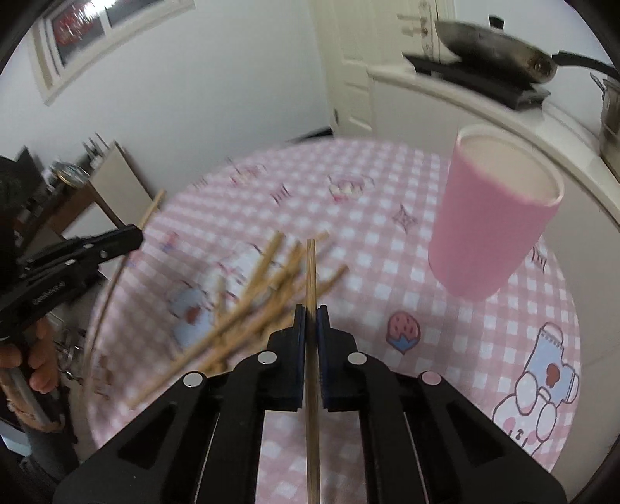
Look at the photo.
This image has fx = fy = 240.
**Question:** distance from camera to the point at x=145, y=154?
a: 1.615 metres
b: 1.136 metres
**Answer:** b

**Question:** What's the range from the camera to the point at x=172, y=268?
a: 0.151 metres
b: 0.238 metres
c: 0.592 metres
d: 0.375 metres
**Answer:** b

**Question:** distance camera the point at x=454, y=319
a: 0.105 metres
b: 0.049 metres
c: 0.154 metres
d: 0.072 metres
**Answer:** c

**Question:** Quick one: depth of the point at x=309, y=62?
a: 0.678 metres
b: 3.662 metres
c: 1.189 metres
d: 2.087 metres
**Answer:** c

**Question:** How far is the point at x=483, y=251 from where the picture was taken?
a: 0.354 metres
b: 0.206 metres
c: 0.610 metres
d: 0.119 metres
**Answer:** d

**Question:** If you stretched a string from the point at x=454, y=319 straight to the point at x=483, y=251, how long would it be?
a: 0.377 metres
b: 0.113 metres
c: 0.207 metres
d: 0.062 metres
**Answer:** d

